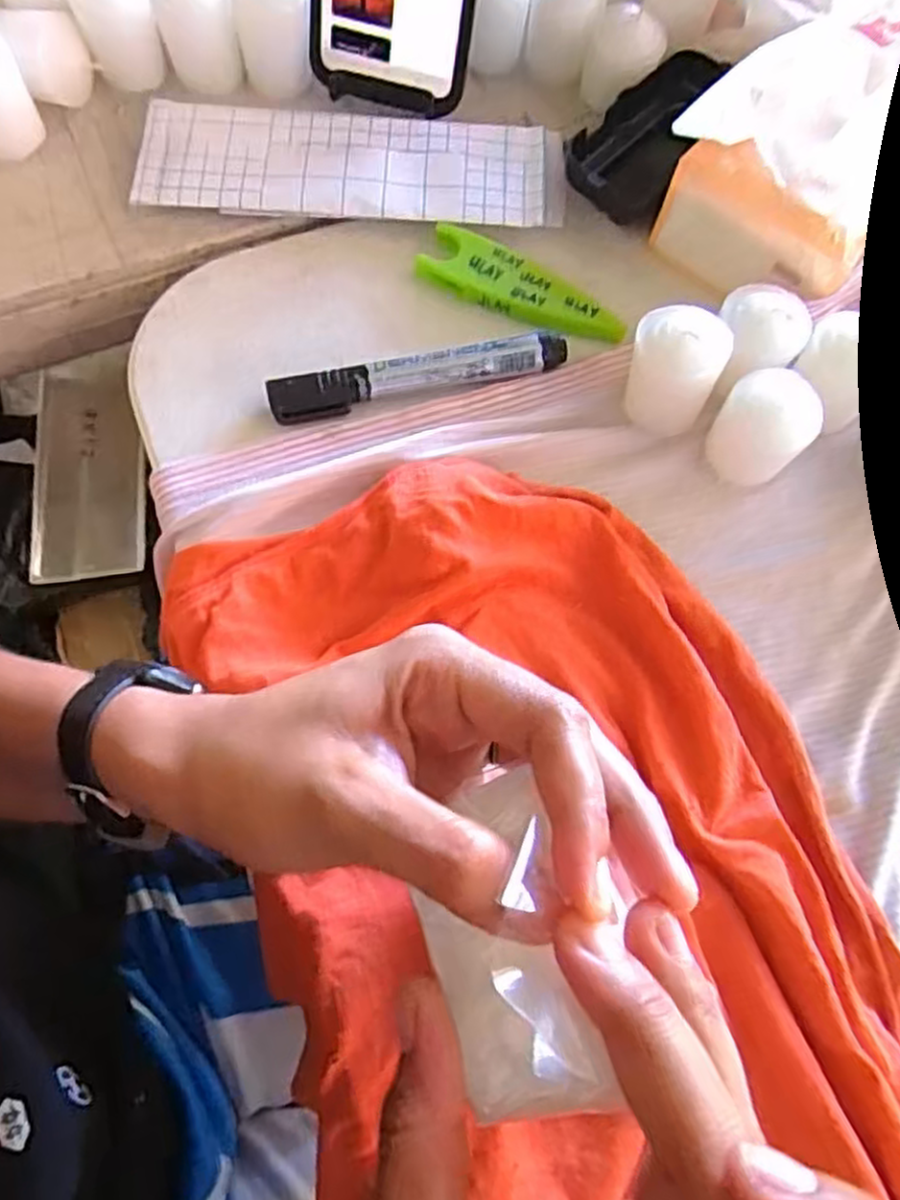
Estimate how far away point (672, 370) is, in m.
0.306
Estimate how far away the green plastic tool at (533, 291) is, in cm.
36.1
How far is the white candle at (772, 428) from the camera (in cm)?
32.0
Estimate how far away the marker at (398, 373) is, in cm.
33.8
